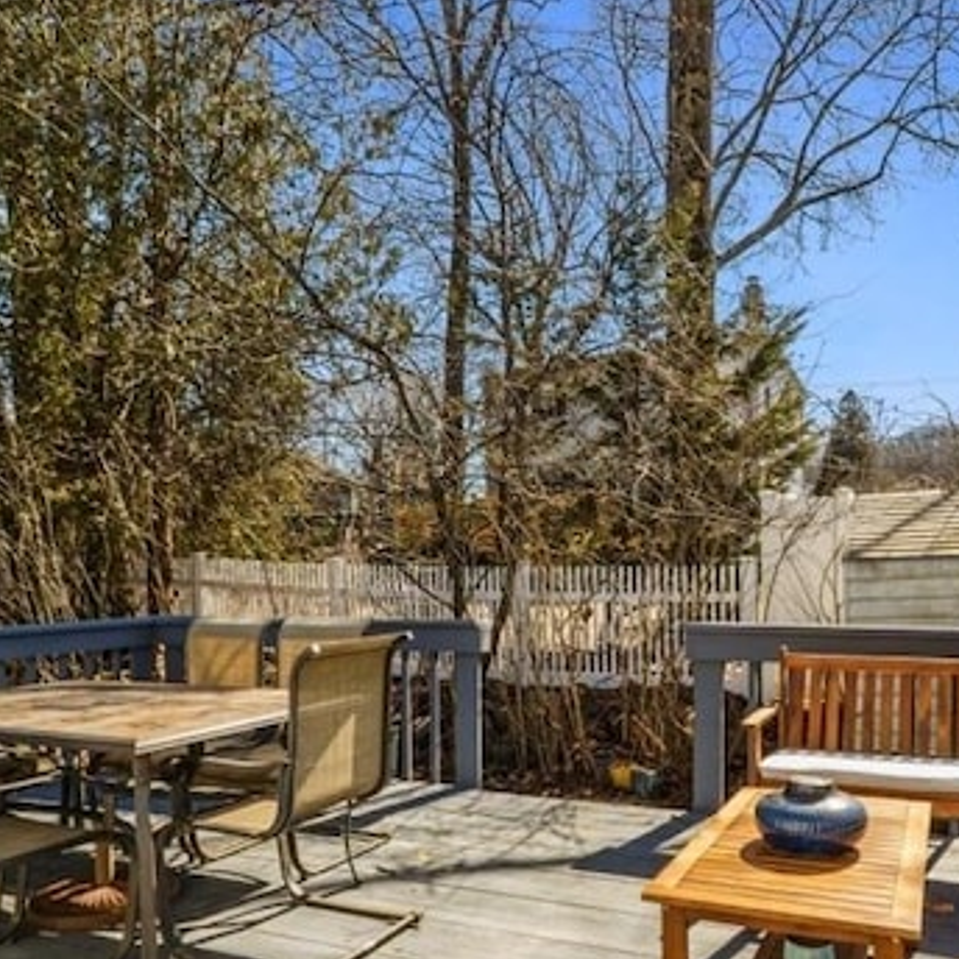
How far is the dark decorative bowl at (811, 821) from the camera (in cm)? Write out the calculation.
Edge pixels: (754, 817), (868, 817)
Actual size ≈ 27.2 cm
Apparent size = 868 − 754 = 114 px
Focal length ≈ 990 px
Depth = focal length × actual size / apparent size = 990 × 27.2 / 114 = 236.2 cm
